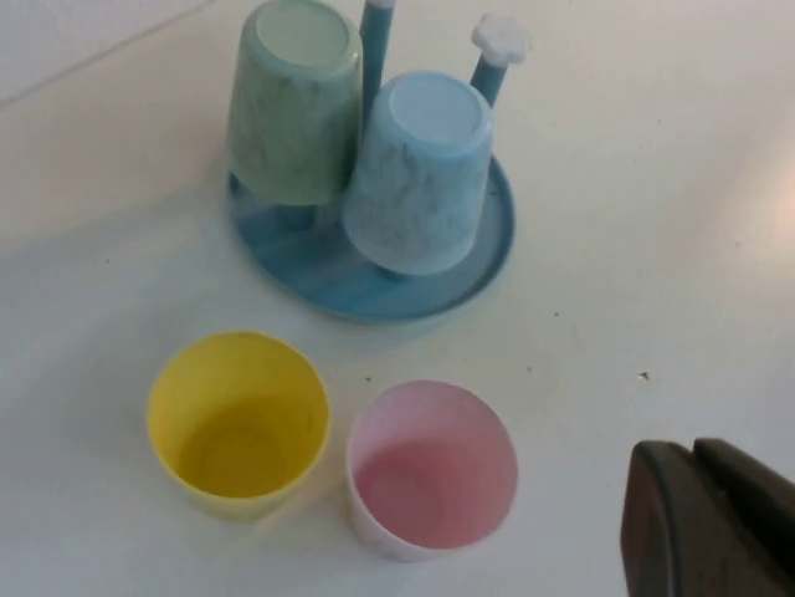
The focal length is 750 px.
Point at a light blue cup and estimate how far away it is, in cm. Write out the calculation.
Position in the image: (413, 205)
Opposite edges: (395, 271), (450, 76)
Apparent size = √((450 - 395)² + (271 - 76)²) = 203 px
Actual size ≈ 11.4 cm
Depth = focal length · actual size / apparent size = 750 · 11.4 / 203 = 42.1 cm
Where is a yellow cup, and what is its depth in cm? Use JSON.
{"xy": [239, 419], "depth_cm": 41.1}
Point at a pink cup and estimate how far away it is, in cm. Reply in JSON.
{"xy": [431, 457], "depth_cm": 40.1}
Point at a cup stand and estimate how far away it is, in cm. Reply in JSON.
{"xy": [302, 248], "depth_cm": 48.9}
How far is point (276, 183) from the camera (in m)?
0.43
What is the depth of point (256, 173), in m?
0.43
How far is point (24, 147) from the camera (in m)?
0.50
